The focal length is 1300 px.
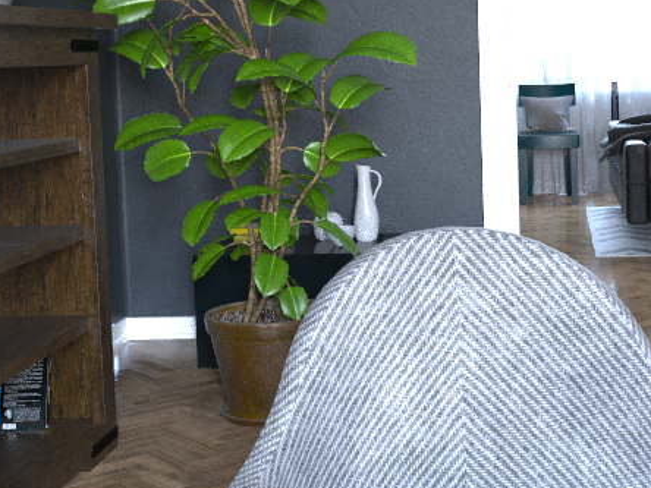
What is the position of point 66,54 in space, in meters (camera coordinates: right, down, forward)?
(-0.64, -0.47, 3.30)

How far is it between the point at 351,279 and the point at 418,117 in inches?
125

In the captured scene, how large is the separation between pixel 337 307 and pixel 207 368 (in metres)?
2.93

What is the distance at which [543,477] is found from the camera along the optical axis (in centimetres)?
169

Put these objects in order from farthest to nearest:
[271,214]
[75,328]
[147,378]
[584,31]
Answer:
[584,31], [147,378], [271,214], [75,328]

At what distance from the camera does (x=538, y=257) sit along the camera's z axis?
1682 millimetres

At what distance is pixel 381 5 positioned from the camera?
186 inches

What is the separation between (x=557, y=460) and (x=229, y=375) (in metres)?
2.18

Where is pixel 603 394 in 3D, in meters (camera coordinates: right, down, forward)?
(0.35, 0.19, 1.64)

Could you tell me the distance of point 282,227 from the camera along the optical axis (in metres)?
3.69

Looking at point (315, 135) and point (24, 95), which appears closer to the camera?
point (24, 95)

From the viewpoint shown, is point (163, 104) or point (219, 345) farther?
point (163, 104)

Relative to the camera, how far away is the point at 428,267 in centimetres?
169

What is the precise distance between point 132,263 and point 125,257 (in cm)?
4

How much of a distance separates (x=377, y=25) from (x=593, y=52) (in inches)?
182

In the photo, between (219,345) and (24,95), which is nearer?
(24,95)

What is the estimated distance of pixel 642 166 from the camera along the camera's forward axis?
6331 millimetres

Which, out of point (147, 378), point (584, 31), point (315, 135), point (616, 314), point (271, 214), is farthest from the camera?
point (584, 31)

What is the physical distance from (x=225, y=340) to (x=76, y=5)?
1.48m

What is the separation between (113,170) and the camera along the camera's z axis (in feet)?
16.1

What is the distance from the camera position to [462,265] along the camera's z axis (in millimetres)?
1694

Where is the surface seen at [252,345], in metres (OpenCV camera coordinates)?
(-0.20, 0.28, 3.70)

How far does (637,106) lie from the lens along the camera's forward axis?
8.98 m
